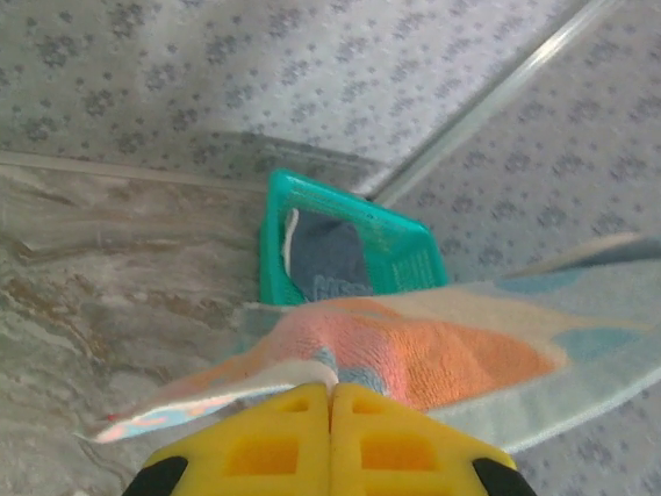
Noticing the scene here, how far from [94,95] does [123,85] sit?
40 millimetres

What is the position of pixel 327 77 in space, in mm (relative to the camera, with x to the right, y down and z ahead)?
(-5, -256, 678)

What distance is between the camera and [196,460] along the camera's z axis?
0.063 meters

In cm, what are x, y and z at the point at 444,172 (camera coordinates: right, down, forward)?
(22.8, -15.2, 91.7)

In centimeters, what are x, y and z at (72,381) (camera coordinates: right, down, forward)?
(-28.1, 14.5, 49.0)

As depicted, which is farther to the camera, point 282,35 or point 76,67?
point 282,35

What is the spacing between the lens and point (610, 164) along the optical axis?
688 mm

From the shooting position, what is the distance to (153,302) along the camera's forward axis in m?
0.590

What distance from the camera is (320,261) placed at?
75.1 cm

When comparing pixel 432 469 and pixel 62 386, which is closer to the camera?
pixel 432 469

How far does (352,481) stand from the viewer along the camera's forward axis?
58 mm

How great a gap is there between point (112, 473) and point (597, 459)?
0.673 m

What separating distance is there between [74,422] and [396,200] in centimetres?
73.8

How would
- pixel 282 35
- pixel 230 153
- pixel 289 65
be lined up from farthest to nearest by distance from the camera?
pixel 230 153
pixel 289 65
pixel 282 35

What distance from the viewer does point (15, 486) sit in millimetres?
419

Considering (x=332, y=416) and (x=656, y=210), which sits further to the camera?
(x=656, y=210)

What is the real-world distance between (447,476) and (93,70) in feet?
2.024

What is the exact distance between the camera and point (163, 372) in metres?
0.552

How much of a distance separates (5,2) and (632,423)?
0.932 m

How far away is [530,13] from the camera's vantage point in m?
0.695

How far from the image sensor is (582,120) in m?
0.718

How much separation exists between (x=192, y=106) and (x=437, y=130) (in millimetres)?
477

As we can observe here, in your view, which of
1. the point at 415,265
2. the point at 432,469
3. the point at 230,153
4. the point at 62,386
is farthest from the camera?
the point at 415,265
